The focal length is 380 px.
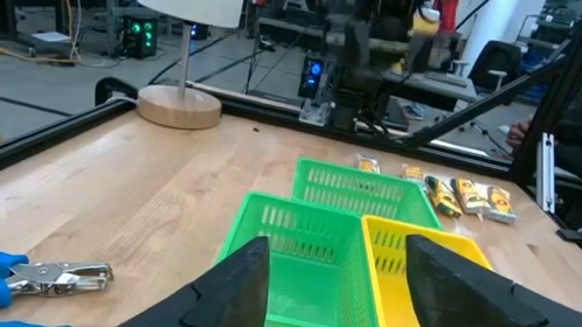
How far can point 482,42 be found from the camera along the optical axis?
11.363 ft

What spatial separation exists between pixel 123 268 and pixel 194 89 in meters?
0.54

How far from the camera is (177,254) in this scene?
34.3 centimetres

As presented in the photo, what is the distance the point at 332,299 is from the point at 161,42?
194.03 inches

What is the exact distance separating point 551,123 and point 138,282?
0.73 m

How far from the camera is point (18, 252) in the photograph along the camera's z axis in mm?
306

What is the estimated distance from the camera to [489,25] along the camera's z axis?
3.40 meters

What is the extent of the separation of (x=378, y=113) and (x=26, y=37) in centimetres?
416.6

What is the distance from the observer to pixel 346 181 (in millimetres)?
471

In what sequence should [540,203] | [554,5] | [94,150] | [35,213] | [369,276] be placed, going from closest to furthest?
[369,276], [35,213], [94,150], [540,203], [554,5]

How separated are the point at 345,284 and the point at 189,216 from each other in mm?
179

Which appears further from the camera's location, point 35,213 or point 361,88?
point 361,88

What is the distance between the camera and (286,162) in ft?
1.94

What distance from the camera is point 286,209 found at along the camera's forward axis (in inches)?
14.22

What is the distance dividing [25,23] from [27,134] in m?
4.58

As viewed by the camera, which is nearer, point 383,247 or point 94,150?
point 383,247

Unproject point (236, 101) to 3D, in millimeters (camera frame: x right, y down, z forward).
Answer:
(-112, -129, 799)

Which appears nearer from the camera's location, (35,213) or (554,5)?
(35,213)

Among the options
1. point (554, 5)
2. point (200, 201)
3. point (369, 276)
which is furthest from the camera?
point (554, 5)

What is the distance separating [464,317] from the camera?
0.07 metres

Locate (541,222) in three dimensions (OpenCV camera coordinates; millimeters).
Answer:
(389, 92, 569)

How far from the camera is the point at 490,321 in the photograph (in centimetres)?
6.4

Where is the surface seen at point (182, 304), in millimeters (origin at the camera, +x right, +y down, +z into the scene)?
(-19, 25, 66)
